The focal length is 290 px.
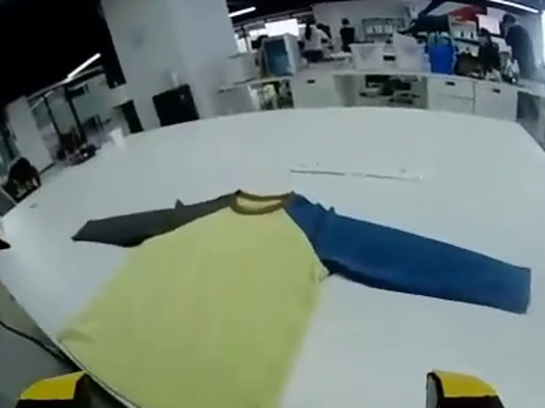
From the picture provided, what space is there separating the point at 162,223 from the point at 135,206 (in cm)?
17.9

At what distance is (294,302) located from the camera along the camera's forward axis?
345 millimetres

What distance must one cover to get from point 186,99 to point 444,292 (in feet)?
9.805

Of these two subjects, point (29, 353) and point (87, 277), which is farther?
point (87, 277)

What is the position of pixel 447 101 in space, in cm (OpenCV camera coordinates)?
(138.4, -87.2, 193.1)

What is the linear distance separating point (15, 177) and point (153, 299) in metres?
5.417

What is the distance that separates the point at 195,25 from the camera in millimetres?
2695

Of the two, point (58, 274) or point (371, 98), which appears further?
point (371, 98)

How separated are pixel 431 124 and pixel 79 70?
6473 mm

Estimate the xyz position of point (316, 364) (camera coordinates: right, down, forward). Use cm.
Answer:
(4.8, 16.4, 26.7)

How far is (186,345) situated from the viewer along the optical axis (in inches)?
12.41

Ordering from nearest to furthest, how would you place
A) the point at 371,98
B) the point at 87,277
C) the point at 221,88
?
1. the point at 87,277
2. the point at 221,88
3. the point at 371,98

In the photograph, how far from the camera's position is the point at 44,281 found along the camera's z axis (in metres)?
0.502

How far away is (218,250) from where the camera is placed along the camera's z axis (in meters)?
0.470

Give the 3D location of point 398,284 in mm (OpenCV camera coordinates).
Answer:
(160, 97, 335)

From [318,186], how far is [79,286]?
0.522 meters

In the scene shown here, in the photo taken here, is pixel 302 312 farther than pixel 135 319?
No

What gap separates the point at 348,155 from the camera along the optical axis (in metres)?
0.704

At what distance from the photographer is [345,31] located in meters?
5.297

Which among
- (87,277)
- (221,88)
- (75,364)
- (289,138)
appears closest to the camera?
(75,364)

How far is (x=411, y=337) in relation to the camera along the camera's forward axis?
26.8 cm

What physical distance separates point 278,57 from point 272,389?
103.28 inches

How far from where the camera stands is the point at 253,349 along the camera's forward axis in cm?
29.7
